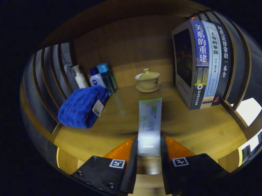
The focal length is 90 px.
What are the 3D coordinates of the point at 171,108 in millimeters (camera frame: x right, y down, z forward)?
(105, 33, 215)

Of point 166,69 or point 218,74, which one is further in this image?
point 166,69

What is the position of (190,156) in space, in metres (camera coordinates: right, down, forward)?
(0.052, 0.065, 0.051)

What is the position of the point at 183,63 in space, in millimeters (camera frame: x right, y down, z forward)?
(131, -109, 188)

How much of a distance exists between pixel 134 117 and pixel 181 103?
0.139 m

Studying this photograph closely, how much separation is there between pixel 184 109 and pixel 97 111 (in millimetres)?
250

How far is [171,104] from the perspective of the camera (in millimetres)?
230

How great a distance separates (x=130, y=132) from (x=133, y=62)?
0.968ft

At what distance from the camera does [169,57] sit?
299 millimetres

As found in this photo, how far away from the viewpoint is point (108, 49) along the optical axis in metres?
0.311

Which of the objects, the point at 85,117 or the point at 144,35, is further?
the point at 144,35

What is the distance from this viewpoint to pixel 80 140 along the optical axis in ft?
0.604

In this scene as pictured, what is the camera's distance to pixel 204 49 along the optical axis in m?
0.099

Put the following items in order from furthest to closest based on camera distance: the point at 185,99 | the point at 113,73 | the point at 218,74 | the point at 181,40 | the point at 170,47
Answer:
1. the point at 113,73
2. the point at 170,47
3. the point at 185,99
4. the point at 181,40
5. the point at 218,74

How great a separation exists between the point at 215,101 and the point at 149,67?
281 mm

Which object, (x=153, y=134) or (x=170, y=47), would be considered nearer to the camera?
(x=153, y=134)

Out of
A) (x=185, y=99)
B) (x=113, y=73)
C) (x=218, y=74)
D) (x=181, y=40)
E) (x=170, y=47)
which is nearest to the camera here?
(x=218, y=74)

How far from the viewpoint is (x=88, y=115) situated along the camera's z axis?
0.716ft

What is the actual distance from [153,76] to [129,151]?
25.7cm

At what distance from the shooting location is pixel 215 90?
0.145 meters

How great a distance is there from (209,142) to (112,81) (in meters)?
0.393

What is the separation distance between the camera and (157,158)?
114 millimetres

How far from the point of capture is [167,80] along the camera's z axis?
36.2 centimetres
